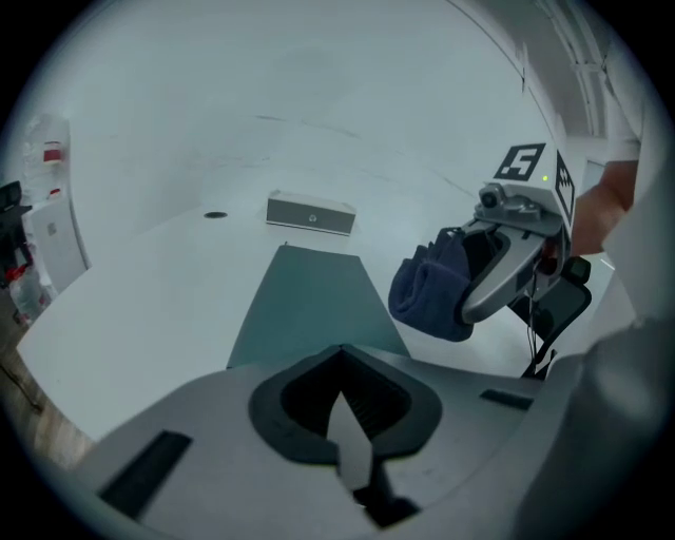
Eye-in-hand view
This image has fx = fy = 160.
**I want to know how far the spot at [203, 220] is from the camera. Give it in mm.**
325 millimeters from the camera.

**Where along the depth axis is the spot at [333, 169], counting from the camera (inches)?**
The camera is 19.6 inches from the spot at [333, 169].

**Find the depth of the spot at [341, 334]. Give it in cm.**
The spot at [341, 334] sits about 13.1 centimeters away.

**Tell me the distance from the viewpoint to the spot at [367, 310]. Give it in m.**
Estimated at 0.154 meters.

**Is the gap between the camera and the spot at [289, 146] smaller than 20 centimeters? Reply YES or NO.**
NO.

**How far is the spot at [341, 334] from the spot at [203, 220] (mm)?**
~437 millimeters

